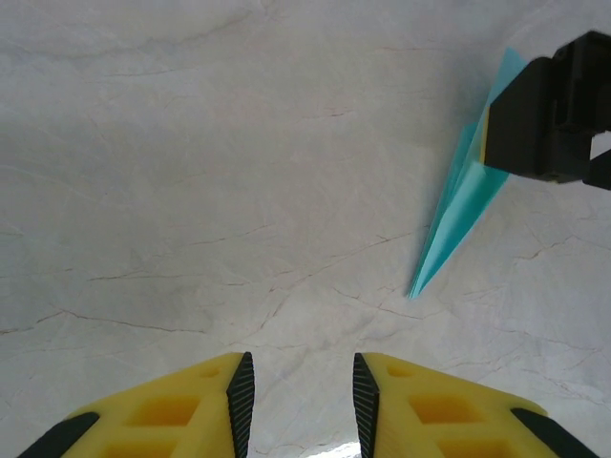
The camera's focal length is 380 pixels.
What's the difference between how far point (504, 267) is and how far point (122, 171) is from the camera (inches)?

3.1 in

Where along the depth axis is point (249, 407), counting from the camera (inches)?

3.5 in

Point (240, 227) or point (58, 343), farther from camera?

Point (240, 227)

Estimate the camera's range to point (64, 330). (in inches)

6.1 in

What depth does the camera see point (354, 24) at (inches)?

9.5 in

